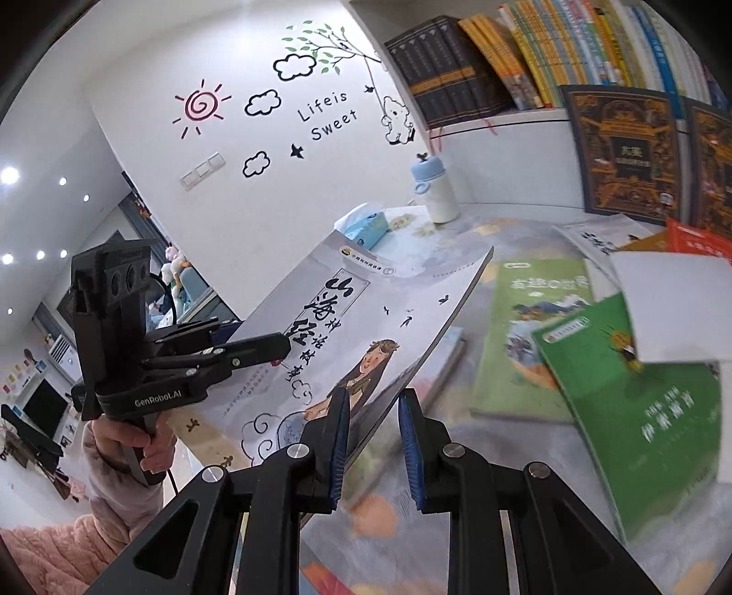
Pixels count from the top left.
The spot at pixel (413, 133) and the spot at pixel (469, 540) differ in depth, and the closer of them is the spot at pixel (469, 540).
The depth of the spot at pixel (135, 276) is 152 millimetres.
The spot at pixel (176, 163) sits 999 millimetres from the camera.
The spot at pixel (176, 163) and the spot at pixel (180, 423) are 1481 millimetres apart.
